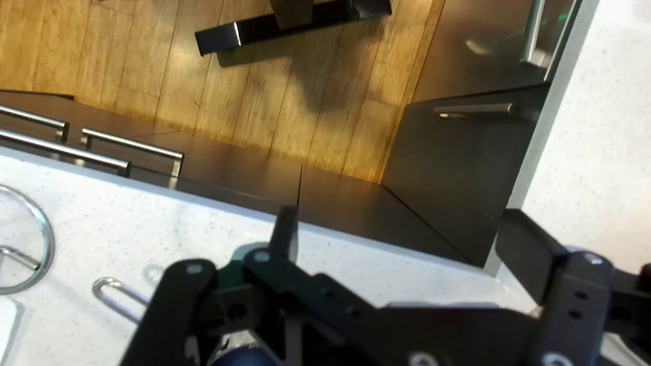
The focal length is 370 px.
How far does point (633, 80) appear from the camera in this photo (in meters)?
0.46

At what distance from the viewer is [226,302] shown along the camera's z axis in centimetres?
11.1

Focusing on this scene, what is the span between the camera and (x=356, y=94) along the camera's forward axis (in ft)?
4.38

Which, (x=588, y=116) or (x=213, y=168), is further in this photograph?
(x=213, y=168)

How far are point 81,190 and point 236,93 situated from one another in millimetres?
932

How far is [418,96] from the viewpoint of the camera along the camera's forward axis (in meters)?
1.24

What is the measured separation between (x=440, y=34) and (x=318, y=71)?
419 mm

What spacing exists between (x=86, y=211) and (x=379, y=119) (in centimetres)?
106.4

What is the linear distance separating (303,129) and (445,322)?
1.28 m

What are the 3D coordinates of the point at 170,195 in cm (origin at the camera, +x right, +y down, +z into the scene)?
(-19.0, 1.4, 45.0)

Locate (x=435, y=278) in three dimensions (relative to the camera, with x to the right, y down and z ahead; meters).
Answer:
(0.139, 0.122, 0.482)

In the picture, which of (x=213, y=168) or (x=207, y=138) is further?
(x=207, y=138)

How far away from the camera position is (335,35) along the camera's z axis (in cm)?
129.4

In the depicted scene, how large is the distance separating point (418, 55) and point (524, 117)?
34.38 inches

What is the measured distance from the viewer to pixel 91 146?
654mm

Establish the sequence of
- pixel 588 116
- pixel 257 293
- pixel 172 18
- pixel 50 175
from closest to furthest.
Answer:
pixel 257 293 → pixel 50 175 → pixel 588 116 → pixel 172 18

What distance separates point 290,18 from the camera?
3.263 ft

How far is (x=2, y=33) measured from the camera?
123.5cm

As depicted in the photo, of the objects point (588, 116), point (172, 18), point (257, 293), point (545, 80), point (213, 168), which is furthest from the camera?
point (172, 18)

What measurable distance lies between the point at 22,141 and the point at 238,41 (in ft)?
2.55

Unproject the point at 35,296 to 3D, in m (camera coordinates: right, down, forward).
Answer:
(-0.355, 0.136, 0.454)

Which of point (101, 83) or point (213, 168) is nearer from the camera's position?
point (213, 168)

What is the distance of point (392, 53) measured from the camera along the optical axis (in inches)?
51.87
